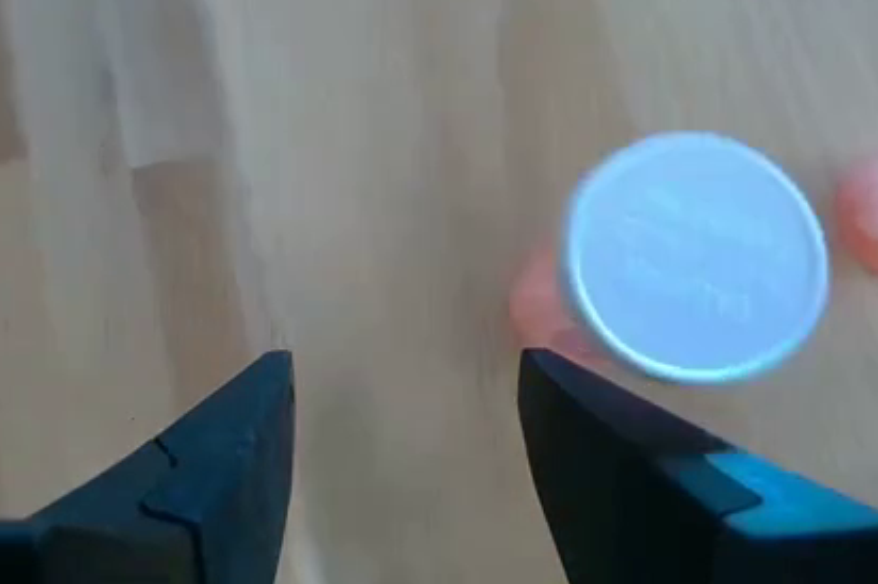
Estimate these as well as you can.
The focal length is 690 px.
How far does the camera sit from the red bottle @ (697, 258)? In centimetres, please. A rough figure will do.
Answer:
I'd estimate 7 centimetres.
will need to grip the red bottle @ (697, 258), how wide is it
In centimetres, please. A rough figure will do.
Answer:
3 centimetres or so.
